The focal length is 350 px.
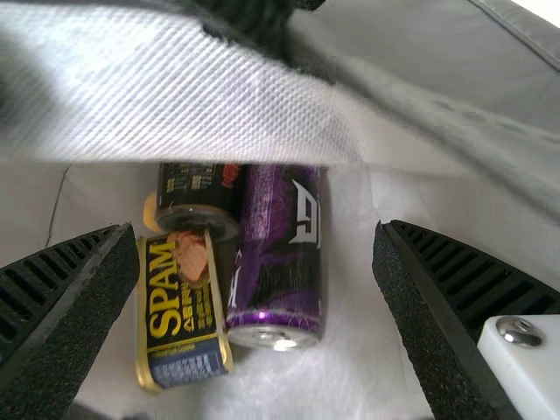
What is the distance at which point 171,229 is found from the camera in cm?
23.7

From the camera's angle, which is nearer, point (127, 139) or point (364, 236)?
point (127, 139)

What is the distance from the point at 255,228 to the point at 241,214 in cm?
2.3

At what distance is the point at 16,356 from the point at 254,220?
165 mm

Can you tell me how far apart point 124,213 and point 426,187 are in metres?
0.245

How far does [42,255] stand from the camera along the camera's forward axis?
90mm

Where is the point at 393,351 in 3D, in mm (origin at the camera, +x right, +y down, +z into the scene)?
(76, 95, 230)

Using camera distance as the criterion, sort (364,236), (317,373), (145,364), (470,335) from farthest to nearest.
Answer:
(364,236)
(317,373)
(145,364)
(470,335)

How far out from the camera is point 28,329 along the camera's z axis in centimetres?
6.8

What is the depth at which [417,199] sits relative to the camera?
0.276 m

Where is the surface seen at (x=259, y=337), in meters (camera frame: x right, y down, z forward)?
(-0.013, 0.077, 0.206)

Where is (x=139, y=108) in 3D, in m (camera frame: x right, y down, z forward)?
(-0.031, -0.022, 0.075)

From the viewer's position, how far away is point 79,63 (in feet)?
0.229

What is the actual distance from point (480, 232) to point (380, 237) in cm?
18.4

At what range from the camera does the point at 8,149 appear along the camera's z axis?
0.251ft

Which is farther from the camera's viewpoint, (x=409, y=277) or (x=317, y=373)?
(x=317, y=373)

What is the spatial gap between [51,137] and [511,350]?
0.333 feet

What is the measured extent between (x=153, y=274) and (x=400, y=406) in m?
0.177

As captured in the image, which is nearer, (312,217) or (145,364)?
(145,364)

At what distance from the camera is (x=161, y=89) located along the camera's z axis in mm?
73

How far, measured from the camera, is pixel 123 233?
10.6 centimetres

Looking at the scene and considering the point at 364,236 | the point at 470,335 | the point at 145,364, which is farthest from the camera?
the point at 364,236

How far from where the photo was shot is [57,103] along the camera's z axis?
0.074 meters
